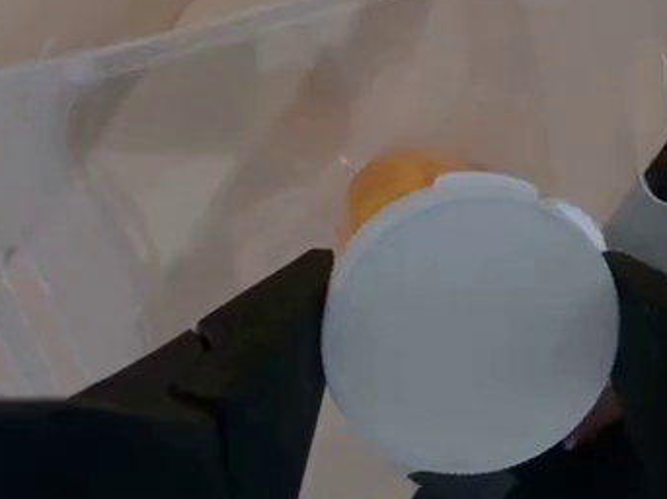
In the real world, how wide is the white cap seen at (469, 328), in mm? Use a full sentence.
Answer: From the image, the width of the white cap seen at (469, 328) is estimated at 44 mm.
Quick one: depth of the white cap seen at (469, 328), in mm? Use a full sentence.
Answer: The camera is separated from the white cap seen at (469, 328) by 98 mm.
